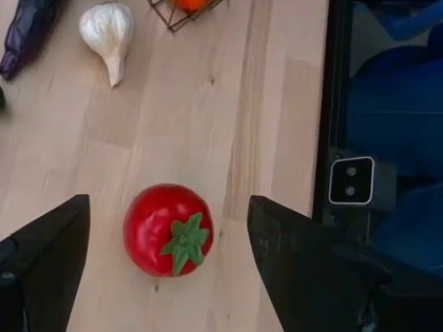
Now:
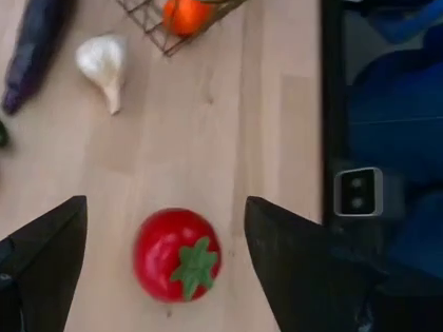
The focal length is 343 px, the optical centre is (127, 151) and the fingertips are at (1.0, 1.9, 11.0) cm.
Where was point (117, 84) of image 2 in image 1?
[119, 56]
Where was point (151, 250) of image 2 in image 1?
[143, 224]
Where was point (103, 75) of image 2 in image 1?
[106, 45]
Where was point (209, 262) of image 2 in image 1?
[200, 239]
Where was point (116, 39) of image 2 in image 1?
[121, 8]
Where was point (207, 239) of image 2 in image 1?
[199, 216]
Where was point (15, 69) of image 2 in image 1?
[15, 32]
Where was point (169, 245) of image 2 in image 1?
[161, 219]
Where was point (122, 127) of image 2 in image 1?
[122, 100]
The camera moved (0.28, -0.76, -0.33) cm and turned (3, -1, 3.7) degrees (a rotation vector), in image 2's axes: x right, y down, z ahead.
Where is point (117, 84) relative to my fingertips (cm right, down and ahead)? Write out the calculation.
Match in image 1: (119, 56)
Lens distortion: small
Without the rotation = (119, 56) rotated by (-3, 1, -3.7) degrees = (120, 76)
Parallax in y = 76 - 84 = -8 px, too small to triangulate
Depth by eye ≈ 31.2 cm
Right of the camera = (x - centre x) · depth / focal length = (117 - 127) · 31.2 / 343 = -0.9 cm
Down from the camera = (y - centre y) · depth / focal length = (84 - 151) · 31.2 / 343 = -6.1 cm
Offset = (right, down, depth) - fingertips = (-0.9, -6.1, 31.2) - (1.0, 1.9, 11.0) = (-1.9, -8.0, 20.2) cm
If I closed now, would that point be between the fingertips? no
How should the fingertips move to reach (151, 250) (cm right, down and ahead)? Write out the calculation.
Match in image 1: (143, 224)
Lens distortion: small
Without the rotation = (143, 224) rotated by (-3, 1, -3.7) degrees = (155, 242)
Parallax in y = 242 - 250 = -8 px, too small to triangulate
Depth by eye ≈ 23.9 cm
Right of the camera = (x - centre x) · depth / focal length = (151 - 127) · 23.9 / 343 = 1.7 cm
Down from the camera = (y - centre y) · depth / focal length = (250 - 151) · 23.9 / 343 = 6.9 cm
Offset = (right, down, depth) - fingertips = (1.7, 6.9, 23.9) - (1.0, 1.9, 11.0) = (0.7, 5.0, 12.9) cm
If I closed now, would that point be between the fingertips? no
